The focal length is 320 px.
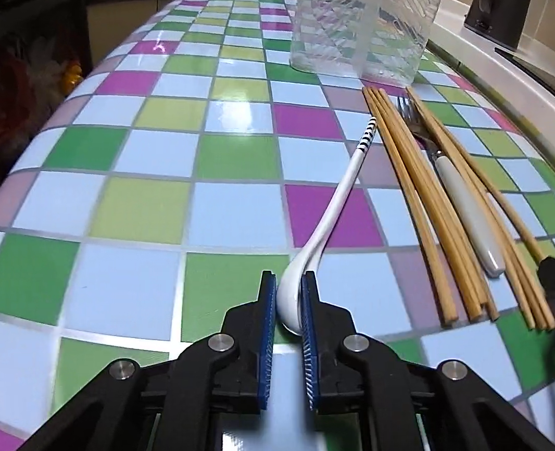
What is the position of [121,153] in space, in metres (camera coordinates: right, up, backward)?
(-0.098, 0.043, -0.179)

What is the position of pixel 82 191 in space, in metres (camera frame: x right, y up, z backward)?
(-0.109, 0.017, -0.154)

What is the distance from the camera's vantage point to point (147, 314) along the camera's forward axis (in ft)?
0.392

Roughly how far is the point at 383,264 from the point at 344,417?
77 mm

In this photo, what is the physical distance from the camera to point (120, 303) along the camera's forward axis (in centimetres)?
11.9

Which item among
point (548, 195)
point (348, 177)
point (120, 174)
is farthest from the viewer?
point (548, 195)

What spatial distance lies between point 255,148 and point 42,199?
13.6 centimetres

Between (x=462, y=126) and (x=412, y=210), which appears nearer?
(x=412, y=210)

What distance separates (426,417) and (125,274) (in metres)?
0.125

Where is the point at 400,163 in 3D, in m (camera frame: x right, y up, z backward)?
(0.084, 0.042, -0.205)

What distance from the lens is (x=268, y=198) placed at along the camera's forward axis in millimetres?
173

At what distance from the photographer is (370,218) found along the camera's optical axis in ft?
0.565

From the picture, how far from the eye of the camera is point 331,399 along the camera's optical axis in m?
0.064

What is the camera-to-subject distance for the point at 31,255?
0.122 metres

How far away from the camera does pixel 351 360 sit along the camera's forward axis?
0.073m

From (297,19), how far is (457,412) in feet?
1.071

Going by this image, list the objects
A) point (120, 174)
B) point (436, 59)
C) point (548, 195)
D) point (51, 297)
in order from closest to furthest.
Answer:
point (51, 297)
point (120, 174)
point (548, 195)
point (436, 59)

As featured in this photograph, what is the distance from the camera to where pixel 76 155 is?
0.561 ft

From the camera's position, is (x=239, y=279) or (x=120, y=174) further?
(x=120, y=174)

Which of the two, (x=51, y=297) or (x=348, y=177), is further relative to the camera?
(x=348, y=177)

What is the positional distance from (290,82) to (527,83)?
31.7 centimetres

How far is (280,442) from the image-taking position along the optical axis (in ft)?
0.306

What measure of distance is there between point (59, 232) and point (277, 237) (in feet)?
0.369
